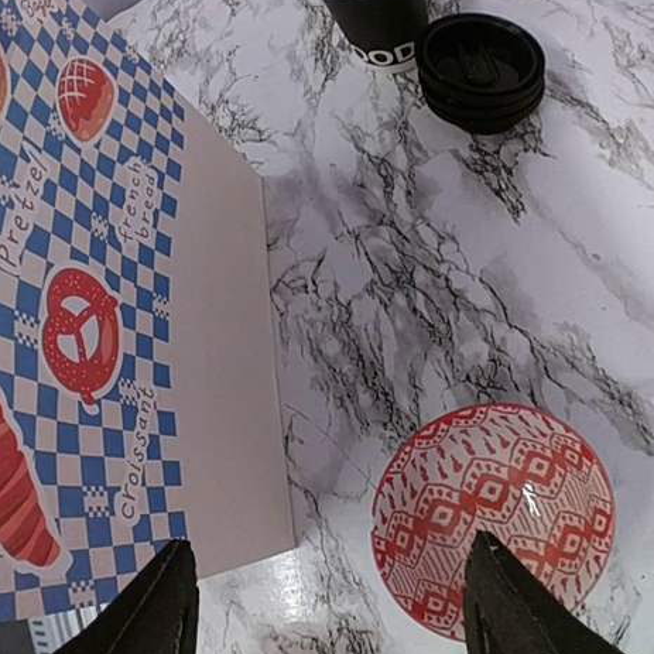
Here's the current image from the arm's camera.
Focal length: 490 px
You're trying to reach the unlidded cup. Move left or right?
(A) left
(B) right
B
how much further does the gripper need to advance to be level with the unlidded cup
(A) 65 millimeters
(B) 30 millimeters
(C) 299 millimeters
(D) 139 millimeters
C
